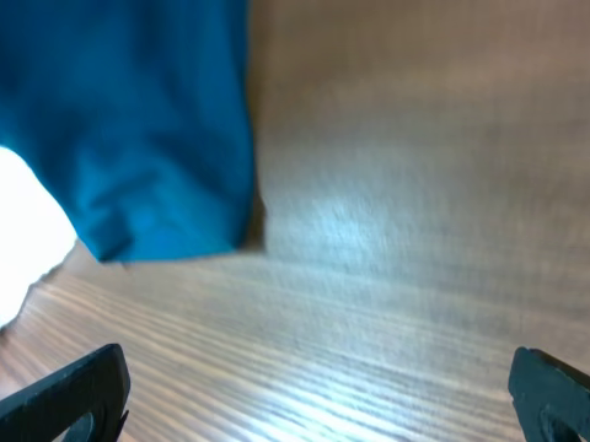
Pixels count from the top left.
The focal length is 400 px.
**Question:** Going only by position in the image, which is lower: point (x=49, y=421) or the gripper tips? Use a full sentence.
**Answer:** In the image, point (x=49, y=421) appears lower than the gripper tips.

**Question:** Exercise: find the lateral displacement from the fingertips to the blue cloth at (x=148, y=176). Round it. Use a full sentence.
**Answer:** The arm's lateral step to align the jaws with the blue cloth is 5in to the left.

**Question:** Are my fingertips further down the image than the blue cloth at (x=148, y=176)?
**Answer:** Yes.

